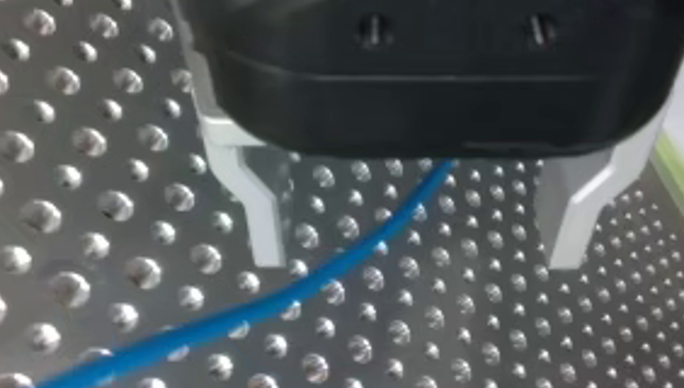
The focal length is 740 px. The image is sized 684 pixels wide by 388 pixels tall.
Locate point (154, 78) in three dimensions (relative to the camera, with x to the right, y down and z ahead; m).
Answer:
(-0.058, -0.035, 0.229)

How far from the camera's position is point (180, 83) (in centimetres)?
23.5

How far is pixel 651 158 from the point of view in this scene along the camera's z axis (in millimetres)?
466

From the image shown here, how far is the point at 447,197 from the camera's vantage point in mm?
298

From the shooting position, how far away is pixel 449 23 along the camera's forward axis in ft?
0.250

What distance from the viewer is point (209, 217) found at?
0.707 ft

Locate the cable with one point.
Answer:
(241, 321)

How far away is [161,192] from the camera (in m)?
0.209

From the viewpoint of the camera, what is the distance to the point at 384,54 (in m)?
0.080

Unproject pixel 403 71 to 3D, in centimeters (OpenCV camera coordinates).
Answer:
(0.7, -1.4, 8.2)

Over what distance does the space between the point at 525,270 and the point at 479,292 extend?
3.8 centimetres

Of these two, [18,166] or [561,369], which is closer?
[18,166]

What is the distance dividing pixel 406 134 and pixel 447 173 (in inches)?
8.58

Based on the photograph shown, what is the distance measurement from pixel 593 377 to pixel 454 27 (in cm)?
25.9

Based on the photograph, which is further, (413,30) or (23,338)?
(23,338)

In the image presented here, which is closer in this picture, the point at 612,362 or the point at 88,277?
the point at 88,277

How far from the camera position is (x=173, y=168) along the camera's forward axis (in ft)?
0.710
